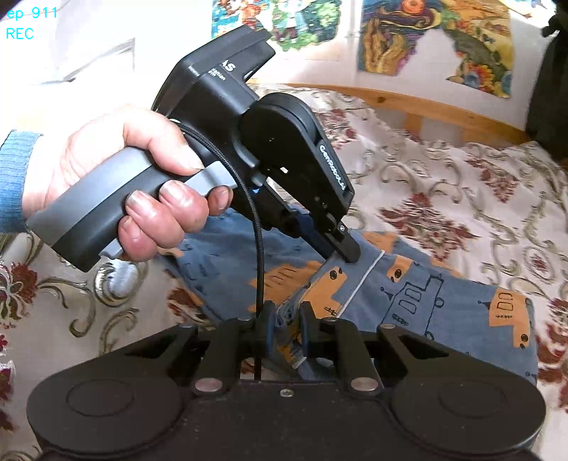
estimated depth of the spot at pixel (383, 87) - 0.691m.
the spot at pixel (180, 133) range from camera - 0.125m.
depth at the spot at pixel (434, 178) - 0.436m.
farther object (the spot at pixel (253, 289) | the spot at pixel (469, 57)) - The spot at pixel (469, 57).
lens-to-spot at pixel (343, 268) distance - 0.215m.
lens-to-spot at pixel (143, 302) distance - 0.204m.
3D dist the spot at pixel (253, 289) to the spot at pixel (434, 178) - 0.403m.
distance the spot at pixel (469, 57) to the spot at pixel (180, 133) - 0.914m.
